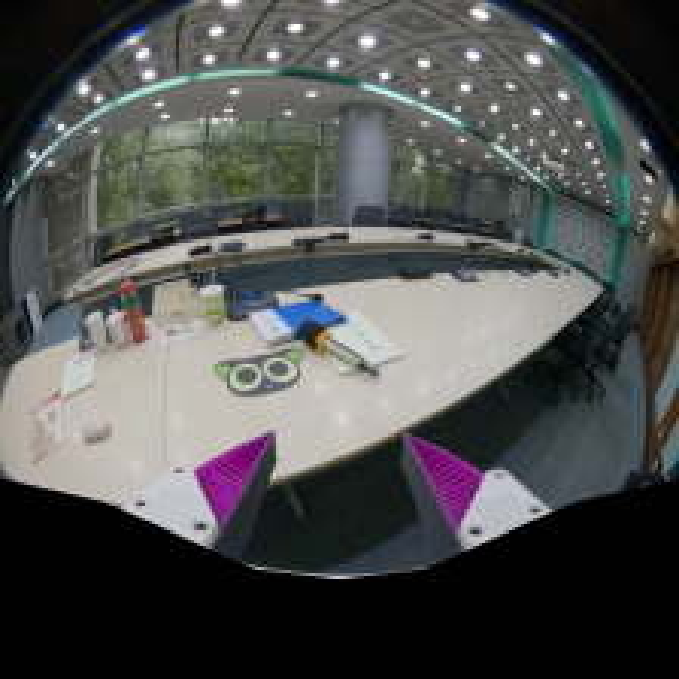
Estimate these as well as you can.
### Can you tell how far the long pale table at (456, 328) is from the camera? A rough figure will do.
~38in.

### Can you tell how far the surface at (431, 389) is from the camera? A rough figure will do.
~26in.

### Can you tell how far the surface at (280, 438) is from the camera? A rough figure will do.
~20in.

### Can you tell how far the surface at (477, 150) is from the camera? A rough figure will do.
~193in.

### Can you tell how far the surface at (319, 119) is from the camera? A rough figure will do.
~167in.

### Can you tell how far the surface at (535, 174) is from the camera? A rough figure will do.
~198in.

